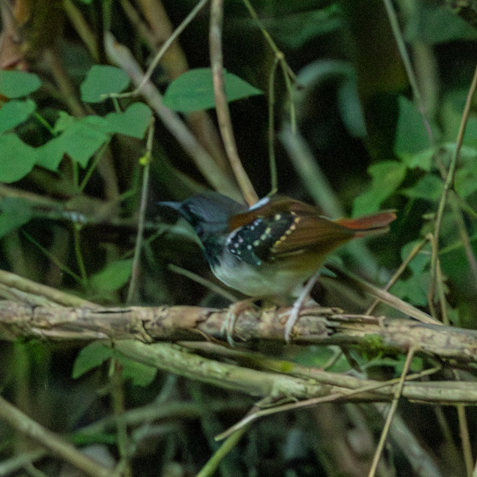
Operator: Between the green leaf at (203, 91) and the thin twig at (316, 402), which is further from where the shot was taken?
Robot: the green leaf
Operator: What is the maximum extent of the bird at (269, 242)? No need to be exact. Spell it out.
Robot: four inches
Operator: How long is the thin twig at (316, 402), measured along its longest visible side? No need to be exact. Spell it out.
Robot: four inches
Operator: depth from camera for the bird at (269, 242)
No need to be exact. Spell it out.
Robot: fifteen inches
Operator: Whats the length of the green leaf at (203, 91)
No need to be exact. Spell it out.
Robot: two inches
Operator: Tell me if the green leaf at (203, 91) would slide into a 2 inches opening without touching the sides.
Robot: yes
